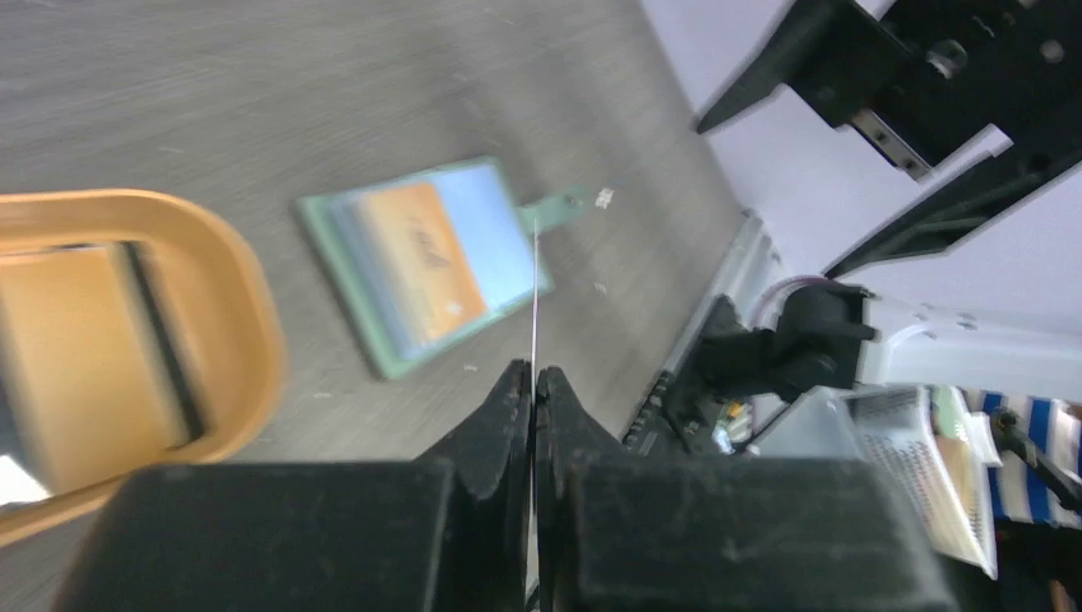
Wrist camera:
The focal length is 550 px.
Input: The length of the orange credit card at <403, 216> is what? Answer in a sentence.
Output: I'd put the orange credit card at <403, 216> at 0.087 m.
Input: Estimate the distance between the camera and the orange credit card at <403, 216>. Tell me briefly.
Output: Approximately 0.308 m.
